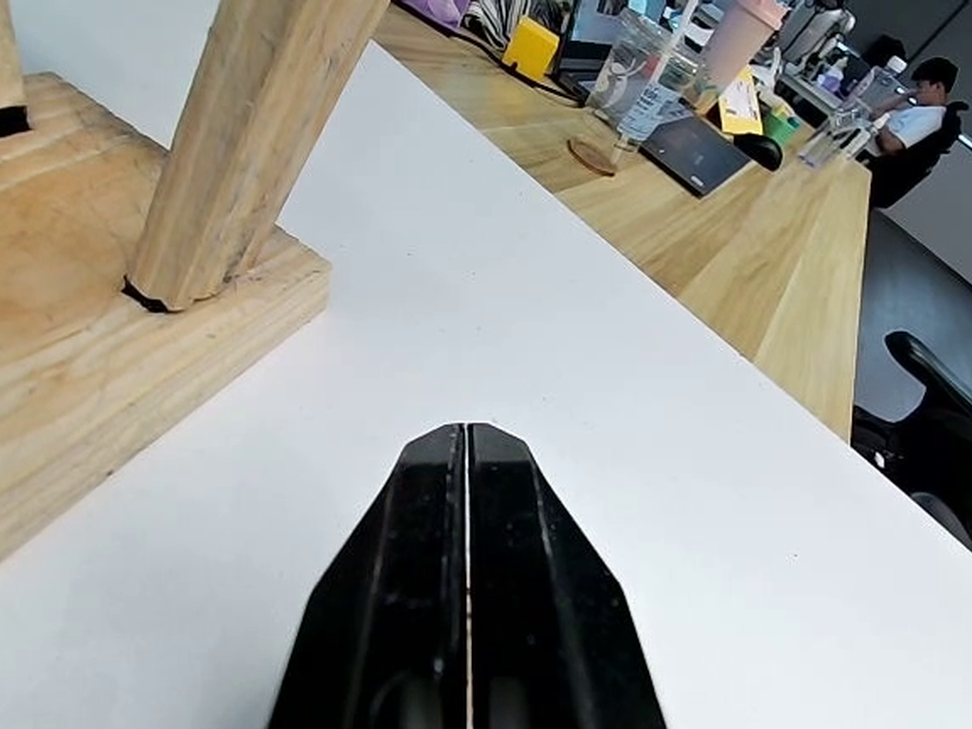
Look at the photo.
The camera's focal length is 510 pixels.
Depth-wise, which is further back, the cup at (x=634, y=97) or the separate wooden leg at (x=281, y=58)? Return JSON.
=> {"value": "cup"}
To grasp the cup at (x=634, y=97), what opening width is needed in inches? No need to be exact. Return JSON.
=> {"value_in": 3}
